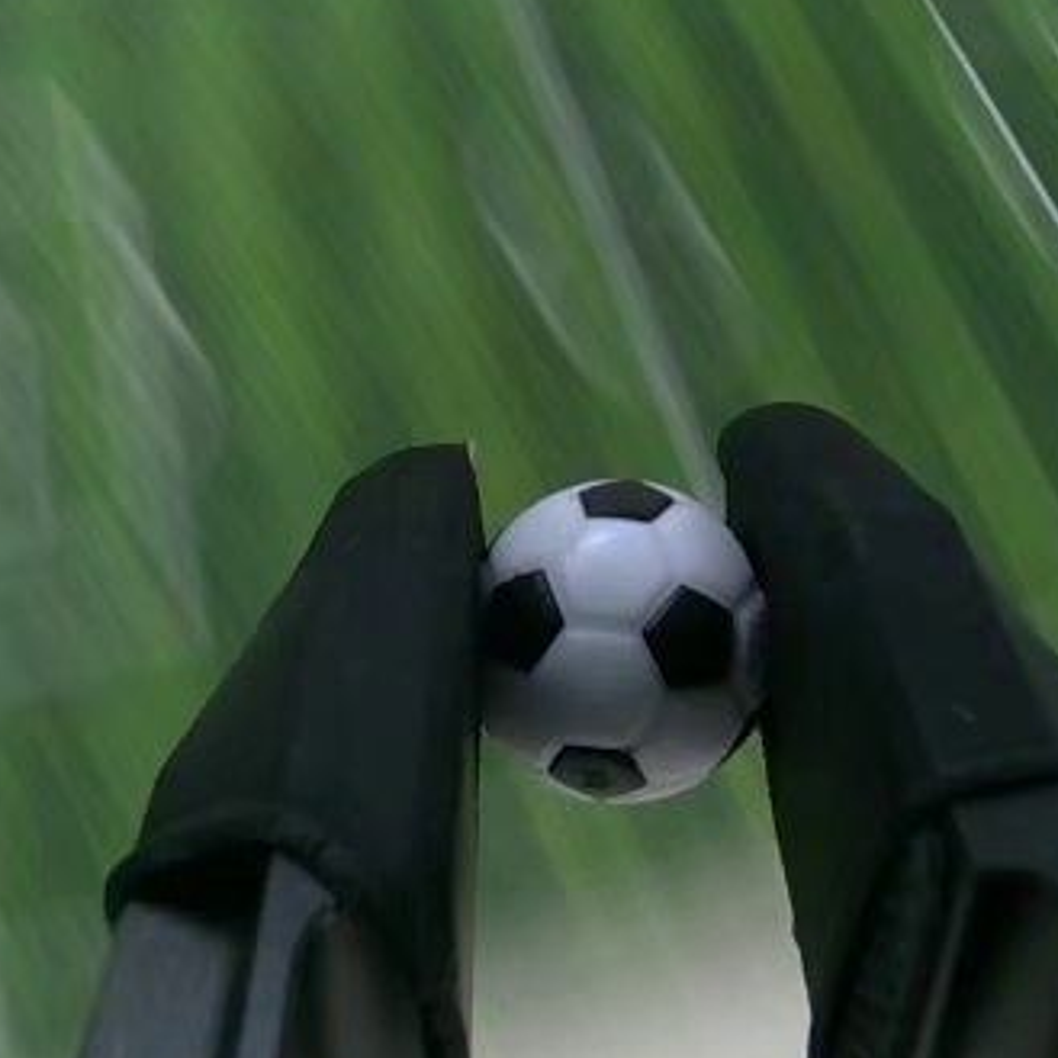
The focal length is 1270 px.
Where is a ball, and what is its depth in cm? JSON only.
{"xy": [625, 615], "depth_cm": 8.1}
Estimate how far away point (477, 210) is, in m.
0.210
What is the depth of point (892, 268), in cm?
20.9
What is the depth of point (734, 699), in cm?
8.2
